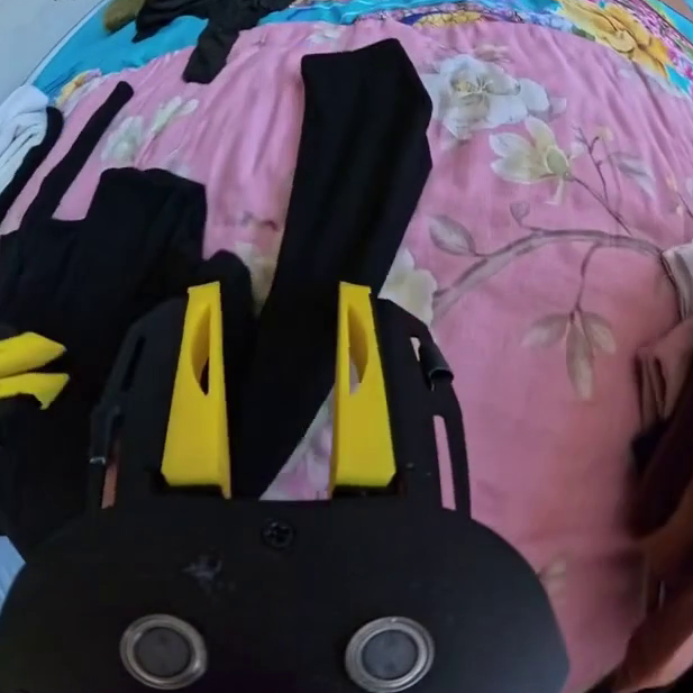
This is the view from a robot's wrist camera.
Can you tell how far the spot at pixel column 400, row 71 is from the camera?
Approximately 8.0 inches
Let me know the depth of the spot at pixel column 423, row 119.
Approximately 7.6 inches
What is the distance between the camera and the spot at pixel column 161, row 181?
Approximately 8.6 inches
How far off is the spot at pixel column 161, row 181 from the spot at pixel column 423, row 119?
Approximately 8.9 inches
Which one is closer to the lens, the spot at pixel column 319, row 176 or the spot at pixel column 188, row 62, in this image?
The spot at pixel column 319, row 176
